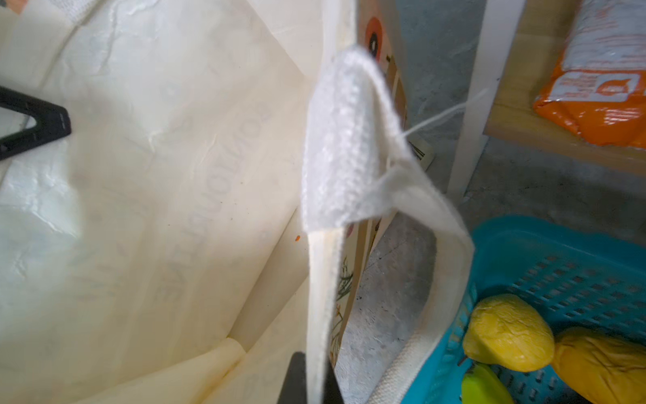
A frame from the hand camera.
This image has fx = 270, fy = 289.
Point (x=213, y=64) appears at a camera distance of 20 cm.
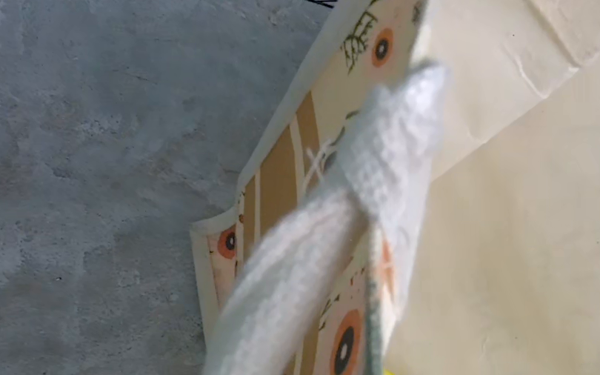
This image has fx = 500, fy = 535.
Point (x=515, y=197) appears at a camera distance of 23 cm.
